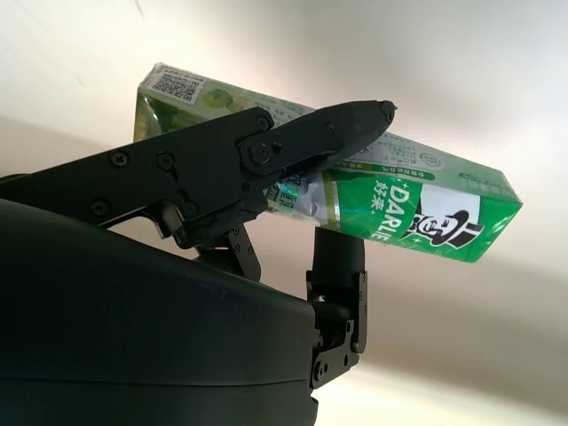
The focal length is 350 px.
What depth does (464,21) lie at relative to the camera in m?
0.198

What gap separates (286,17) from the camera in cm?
22.5

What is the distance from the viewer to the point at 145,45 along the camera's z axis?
0.270m

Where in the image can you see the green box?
(407, 205)
